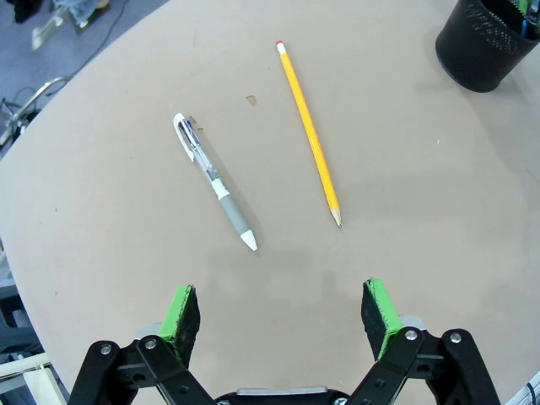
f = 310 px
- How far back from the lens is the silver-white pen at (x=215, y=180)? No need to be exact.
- Close to 25 centimeters.
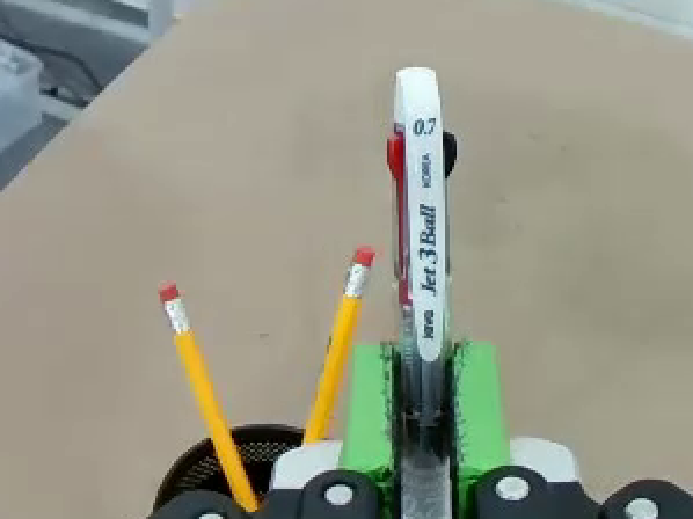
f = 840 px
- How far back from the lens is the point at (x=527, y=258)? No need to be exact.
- Close to 52 centimeters.
